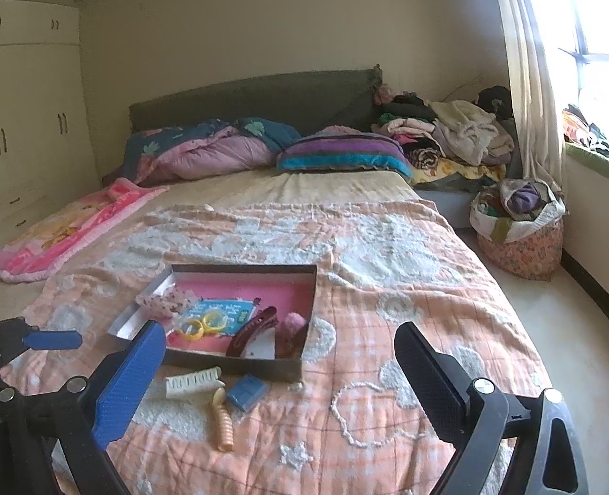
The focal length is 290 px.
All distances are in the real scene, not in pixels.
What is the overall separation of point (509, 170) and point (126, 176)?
2291 mm

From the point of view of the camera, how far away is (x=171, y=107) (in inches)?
80.63

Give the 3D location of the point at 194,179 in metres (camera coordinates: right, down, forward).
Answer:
(-0.595, -0.373, 1.457)

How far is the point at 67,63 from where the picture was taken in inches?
66.93

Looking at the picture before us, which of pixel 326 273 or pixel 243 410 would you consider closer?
pixel 243 410

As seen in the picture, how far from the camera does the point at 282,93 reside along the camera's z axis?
196.8cm

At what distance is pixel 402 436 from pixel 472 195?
1.645 metres

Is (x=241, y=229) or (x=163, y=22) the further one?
(x=163, y=22)

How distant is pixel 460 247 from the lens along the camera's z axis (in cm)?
59.0

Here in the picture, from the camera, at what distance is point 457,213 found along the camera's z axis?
5.067ft

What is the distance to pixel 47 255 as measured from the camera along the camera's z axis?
2.181 feet

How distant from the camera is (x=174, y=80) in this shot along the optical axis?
81.16 inches

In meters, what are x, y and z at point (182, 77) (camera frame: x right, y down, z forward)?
(-1.048, -1.507, 2.051)

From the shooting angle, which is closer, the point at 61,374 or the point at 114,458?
the point at 114,458

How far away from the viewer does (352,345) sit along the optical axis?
0.371 metres

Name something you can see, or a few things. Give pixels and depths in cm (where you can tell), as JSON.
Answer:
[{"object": "blue clip", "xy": [246, 392], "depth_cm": 29.7}, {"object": "dark red hair clip", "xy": [251, 331], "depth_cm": 37.4}, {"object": "pink floor", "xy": [309, 284]}, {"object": "cloth basket", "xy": [522, 238], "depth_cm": 110.6}, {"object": "white comb clip", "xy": [193, 381], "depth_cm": 29.8}, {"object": "folded duvet", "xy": [206, 153], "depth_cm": 140.8}]

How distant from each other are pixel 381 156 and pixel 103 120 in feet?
8.840

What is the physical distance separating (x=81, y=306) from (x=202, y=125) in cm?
132.2
